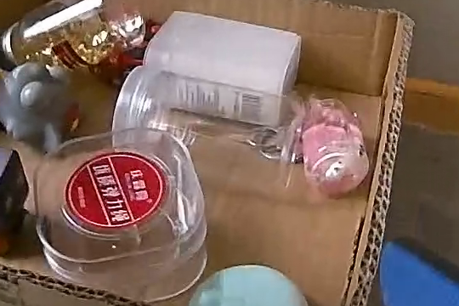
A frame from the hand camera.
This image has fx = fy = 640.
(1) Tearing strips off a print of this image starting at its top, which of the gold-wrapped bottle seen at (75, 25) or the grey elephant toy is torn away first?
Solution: The gold-wrapped bottle.
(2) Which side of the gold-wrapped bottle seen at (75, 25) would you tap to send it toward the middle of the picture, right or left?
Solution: Left.
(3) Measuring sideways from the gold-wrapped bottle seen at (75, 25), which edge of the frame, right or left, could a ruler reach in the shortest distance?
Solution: Left.
